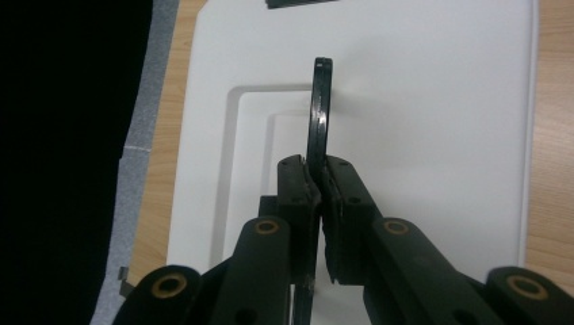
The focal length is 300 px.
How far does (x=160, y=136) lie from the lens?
41.8cm

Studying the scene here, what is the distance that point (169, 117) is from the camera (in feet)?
1.358

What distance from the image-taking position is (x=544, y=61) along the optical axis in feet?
0.758

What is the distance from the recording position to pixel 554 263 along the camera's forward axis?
0.218 metres

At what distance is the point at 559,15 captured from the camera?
9.04 inches

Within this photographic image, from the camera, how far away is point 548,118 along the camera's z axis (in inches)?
8.93

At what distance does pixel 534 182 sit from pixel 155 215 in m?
0.422

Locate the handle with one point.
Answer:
(320, 115)

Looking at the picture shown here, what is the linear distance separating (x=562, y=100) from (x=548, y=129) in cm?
2.3

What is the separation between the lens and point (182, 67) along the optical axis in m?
0.412

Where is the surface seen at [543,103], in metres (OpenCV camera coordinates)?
(0.201, -0.046, 0.229)

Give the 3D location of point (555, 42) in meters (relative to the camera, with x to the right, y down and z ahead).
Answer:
(0.210, -0.093, 0.229)

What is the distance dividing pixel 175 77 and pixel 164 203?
7.00 inches

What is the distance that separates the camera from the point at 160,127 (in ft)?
1.377
